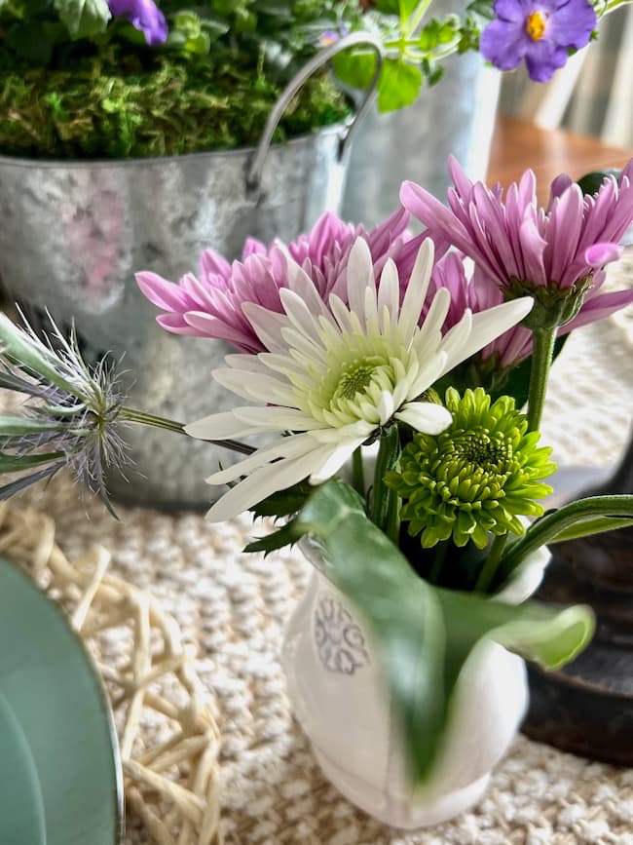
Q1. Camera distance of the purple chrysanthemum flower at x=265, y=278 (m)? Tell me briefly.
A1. The depth is 0.342 metres.

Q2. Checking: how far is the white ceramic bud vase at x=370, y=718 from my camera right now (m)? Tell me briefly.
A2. Roughly 0.403 metres from the viewpoint.

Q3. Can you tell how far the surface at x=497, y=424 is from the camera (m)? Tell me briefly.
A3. It's 0.326 metres away.

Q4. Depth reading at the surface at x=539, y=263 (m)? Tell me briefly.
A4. 0.320 metres from the camera.

